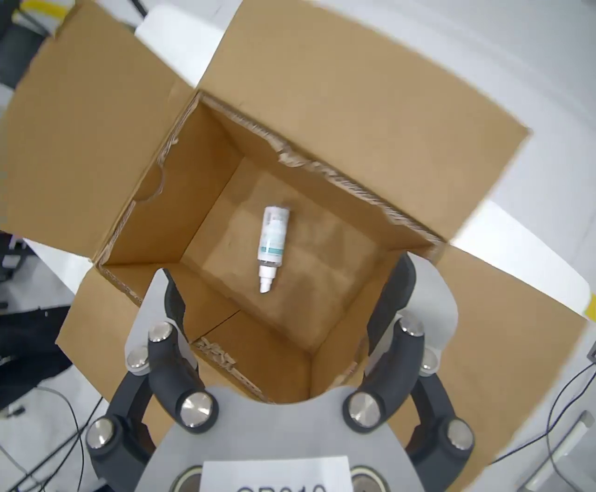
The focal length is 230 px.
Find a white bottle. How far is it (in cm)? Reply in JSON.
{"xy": [276, 217], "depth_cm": 34.8}
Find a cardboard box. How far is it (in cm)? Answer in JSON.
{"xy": [137, 171], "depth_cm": 24.8}
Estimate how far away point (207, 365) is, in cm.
22.9
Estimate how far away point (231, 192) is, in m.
0.398
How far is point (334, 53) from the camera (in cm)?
20.8
